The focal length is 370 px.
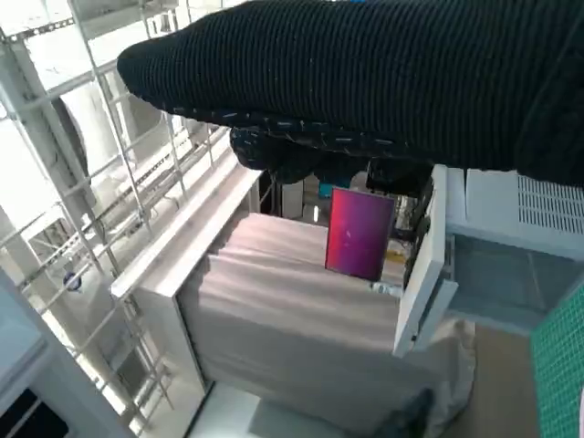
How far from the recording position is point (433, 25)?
0.202 feet

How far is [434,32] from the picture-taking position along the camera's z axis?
0.201 feet

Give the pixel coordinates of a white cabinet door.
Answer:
(424, 275)

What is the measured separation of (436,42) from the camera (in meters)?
0.061

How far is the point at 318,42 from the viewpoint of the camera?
0.223 ft

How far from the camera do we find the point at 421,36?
0.204ft

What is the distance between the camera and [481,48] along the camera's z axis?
0.059 metres

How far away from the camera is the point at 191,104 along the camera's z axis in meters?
0.085

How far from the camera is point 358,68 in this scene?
0.218ft

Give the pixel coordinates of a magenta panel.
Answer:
(360, 233)
